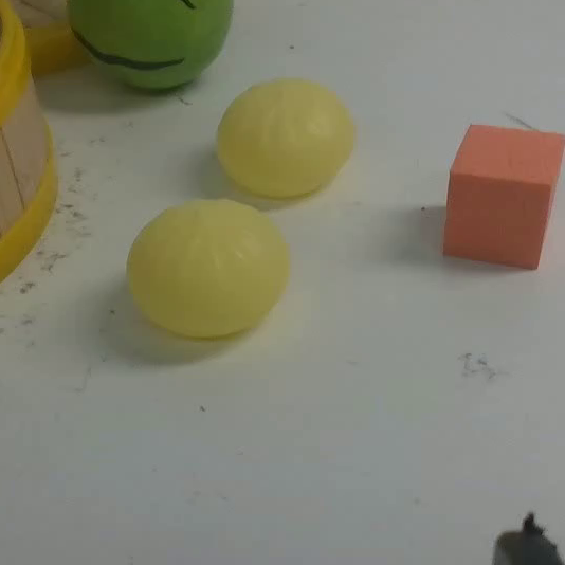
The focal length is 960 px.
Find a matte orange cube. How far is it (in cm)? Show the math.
Position in the image: (510, 159)
Edge pixels: (490, 261), (512, 129)
Size in the image = √((512 - 490)² + (261 - 129)²) = 134 px
Actual size ≈ 4.7 cm
Distance from the camera = focal length × actual size / size in the image = 960 × 4.7 / 134 = 33.7 cm
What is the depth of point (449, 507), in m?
0.268
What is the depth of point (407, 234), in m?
0.363
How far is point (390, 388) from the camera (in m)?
0.303
